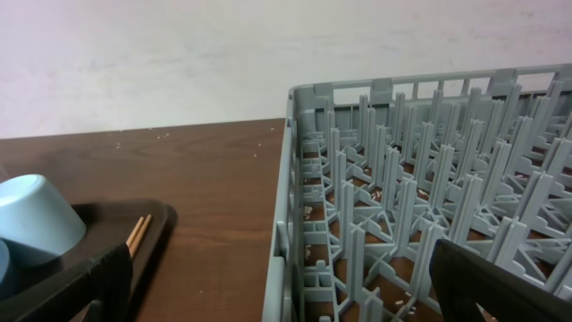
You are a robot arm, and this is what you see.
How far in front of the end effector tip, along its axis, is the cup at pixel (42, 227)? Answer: approx. 0.172 meters
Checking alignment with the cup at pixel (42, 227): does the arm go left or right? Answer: left
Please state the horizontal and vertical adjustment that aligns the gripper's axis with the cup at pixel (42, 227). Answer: left by 0.255 meters, down by 0.120 meters
